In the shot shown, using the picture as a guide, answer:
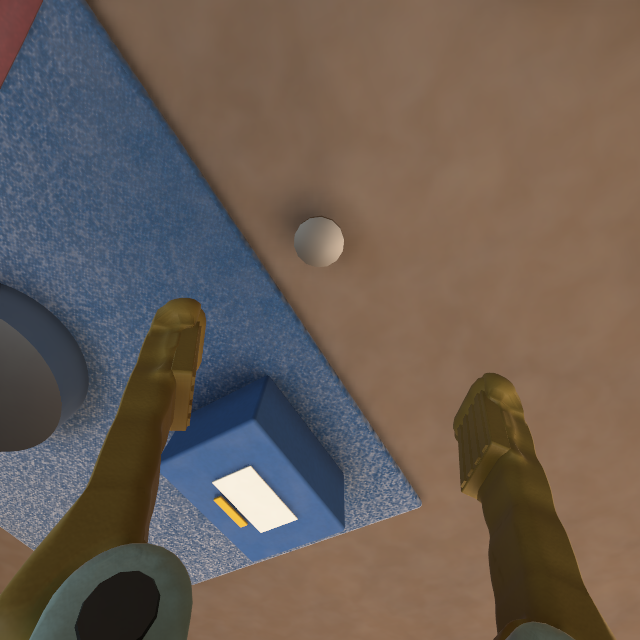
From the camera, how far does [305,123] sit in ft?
1.002

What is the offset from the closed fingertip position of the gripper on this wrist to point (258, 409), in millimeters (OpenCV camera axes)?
(-67, 71, 209)

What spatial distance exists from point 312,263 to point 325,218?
0.040m

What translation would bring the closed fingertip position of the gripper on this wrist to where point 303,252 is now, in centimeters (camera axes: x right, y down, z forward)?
(-2.1, -7.8, 16.9)

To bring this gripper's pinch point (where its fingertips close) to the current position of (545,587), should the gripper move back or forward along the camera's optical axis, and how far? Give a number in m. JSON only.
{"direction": "back", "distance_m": 0.069}

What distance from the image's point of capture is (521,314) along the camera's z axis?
1.214 ft

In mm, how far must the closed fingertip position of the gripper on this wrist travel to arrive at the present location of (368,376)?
286

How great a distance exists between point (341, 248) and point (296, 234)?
0.134 feet

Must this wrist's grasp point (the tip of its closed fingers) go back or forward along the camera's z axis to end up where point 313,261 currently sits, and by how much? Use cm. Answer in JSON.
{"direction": "forward", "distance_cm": 17.2}

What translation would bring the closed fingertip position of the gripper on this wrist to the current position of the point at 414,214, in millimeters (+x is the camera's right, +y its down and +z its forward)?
(85, -120, 198)

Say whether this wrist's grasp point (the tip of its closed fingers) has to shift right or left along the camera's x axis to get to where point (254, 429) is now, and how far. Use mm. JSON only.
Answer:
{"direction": "left", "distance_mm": 69}

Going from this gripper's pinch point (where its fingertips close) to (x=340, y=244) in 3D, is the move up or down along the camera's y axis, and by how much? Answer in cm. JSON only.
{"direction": "up", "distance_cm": 8.4}

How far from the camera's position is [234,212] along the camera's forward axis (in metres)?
0.340

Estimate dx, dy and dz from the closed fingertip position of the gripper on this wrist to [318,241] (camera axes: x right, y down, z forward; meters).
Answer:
(-0.008, -0.086, 0.162)

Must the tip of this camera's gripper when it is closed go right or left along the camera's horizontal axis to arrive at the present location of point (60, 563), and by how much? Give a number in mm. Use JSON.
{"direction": "left", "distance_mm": 44}

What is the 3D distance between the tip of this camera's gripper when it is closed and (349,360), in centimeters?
27.2

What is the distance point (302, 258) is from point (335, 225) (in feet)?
0.133

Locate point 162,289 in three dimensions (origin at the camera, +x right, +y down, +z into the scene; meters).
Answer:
(-0.165, -0.032, 0.362)

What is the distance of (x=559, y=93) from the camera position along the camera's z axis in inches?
11.34

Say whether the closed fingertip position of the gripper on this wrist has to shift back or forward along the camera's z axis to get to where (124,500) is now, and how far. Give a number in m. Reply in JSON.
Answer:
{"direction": "back", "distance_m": 0.075}
